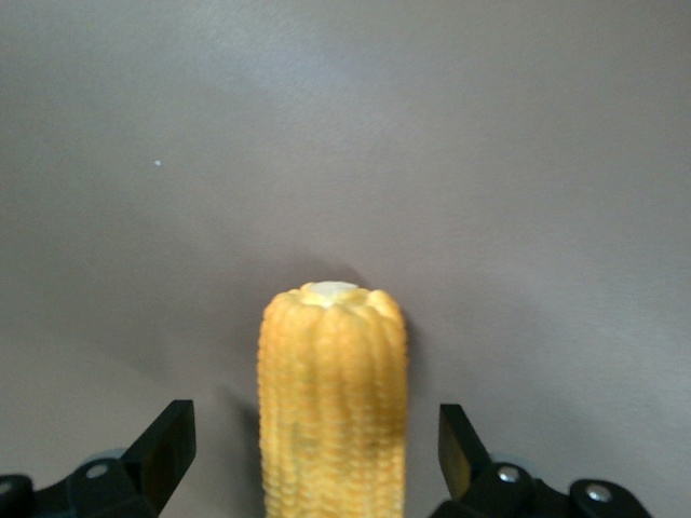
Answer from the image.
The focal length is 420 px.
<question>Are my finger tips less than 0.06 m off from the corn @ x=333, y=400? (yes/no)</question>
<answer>yes</answer>
